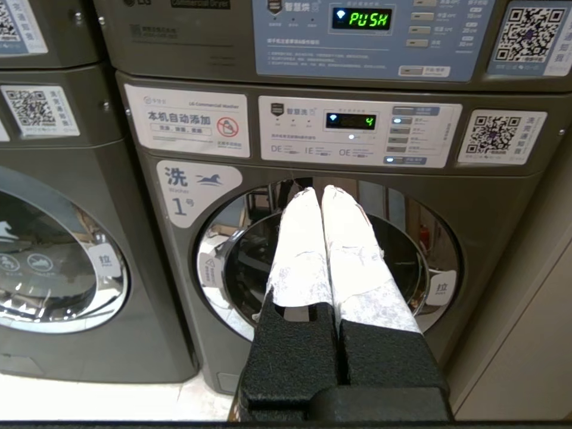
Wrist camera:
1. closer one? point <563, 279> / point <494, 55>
Point <494, 55>.
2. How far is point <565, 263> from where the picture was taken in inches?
27.2 inches.
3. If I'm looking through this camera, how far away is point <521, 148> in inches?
22.4 inches.
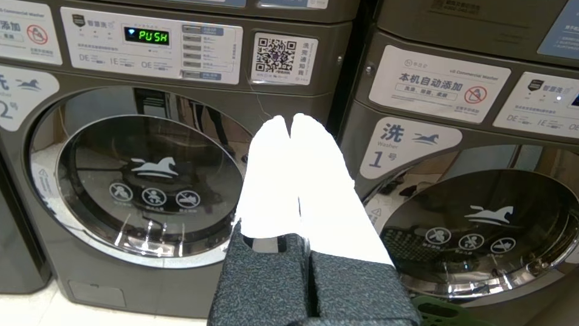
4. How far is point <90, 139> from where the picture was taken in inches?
29.9 inches.
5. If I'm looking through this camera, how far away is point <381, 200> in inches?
32.9 inches.
